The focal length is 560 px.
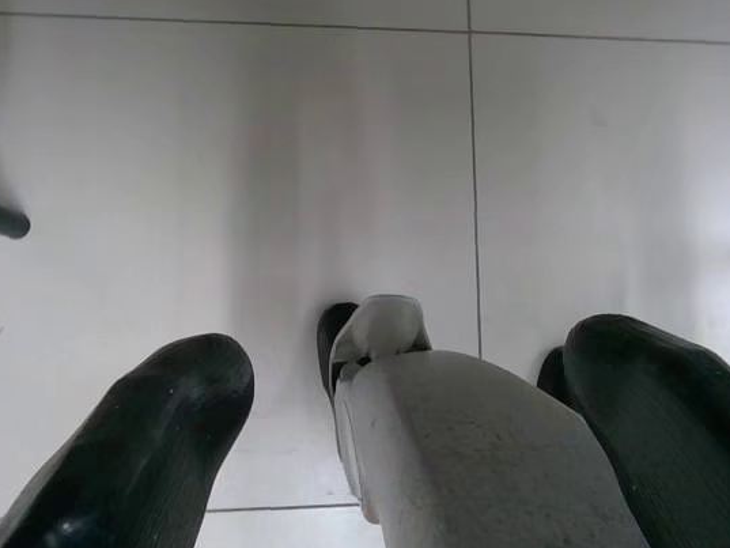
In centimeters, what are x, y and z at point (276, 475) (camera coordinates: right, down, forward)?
(-9.8, 22.4, 61.3)

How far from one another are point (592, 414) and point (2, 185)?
0.685 metres

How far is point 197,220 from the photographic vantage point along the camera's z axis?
0.619 m

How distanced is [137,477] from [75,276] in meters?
0.617

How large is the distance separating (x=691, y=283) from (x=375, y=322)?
53.8 centimetres

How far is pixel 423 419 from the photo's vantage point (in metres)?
0.168

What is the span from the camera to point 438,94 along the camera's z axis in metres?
0.658

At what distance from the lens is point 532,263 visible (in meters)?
0.651

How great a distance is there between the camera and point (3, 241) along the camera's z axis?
0.604m

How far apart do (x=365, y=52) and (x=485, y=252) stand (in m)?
0.274

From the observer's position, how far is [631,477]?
0.271 ft

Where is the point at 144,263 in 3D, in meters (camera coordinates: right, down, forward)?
(-0.244, -0.012, 0.611)

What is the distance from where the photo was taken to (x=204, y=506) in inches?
3.36

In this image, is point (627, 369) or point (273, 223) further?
point (273, 223)

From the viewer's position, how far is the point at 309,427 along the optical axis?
0.619 metres

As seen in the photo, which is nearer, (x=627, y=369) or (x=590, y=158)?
(x=627, y=369)

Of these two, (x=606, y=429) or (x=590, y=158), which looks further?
(x=590, y=158)
